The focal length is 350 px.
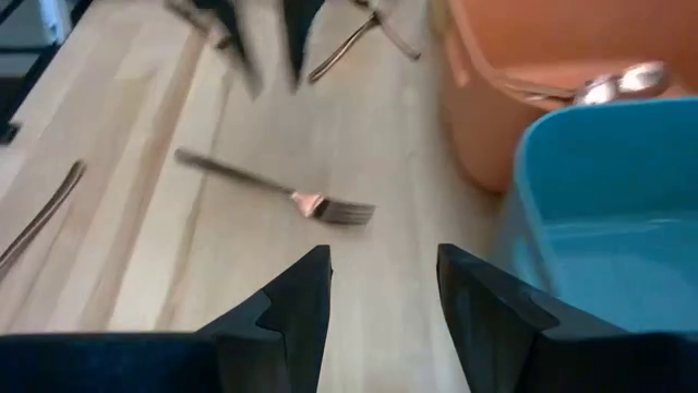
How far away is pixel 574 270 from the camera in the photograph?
0.261 metres

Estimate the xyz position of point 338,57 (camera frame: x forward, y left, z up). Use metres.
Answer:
(0.405, 0.014, 0.162)

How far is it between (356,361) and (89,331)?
19.5 centimetres

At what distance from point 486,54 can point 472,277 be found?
1.112ft

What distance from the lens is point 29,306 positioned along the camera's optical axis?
0.264 meters

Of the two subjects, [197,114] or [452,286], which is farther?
[197,114]

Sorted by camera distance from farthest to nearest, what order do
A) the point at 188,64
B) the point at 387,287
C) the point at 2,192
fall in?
the point at 188,64 → the point at 2,192 → the point at 387,287

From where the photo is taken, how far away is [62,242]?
0.291m

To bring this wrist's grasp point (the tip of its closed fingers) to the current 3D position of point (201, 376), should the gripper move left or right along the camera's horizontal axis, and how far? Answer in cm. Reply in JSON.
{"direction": "left", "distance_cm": 2.6}

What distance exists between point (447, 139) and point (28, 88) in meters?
0.464

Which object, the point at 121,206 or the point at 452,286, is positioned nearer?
the point at 452,286

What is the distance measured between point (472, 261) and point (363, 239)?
0.628ft

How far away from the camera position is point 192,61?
0.411 meters

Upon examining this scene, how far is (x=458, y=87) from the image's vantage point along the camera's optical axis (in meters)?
0.262

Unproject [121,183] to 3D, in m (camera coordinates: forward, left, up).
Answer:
(0.321, 0.210, 0.013)

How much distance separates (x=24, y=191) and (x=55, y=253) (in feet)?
0.274

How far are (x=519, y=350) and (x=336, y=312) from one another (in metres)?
0.203

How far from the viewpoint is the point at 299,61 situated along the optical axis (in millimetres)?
270

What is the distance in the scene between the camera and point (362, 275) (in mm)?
268

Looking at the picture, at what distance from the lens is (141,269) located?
277mm

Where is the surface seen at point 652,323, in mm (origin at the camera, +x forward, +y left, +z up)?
(239, -207, -85)

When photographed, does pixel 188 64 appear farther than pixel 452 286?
Yes

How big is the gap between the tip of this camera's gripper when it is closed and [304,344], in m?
0.043

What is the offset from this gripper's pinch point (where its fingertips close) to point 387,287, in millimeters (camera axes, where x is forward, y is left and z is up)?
(153, -17, -48)

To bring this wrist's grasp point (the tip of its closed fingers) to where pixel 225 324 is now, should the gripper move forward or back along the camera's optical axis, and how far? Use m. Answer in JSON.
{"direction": "back", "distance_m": 0.048}

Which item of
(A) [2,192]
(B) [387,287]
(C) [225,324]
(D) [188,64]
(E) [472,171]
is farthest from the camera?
(D) [188,64]

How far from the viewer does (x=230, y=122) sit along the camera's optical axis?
35.7 centimetres
